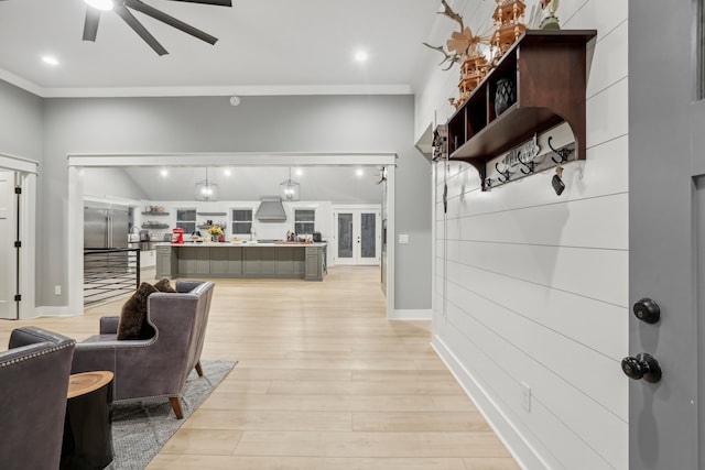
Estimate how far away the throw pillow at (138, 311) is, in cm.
211.3
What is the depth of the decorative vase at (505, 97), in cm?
147.6
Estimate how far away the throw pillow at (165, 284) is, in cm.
229.3
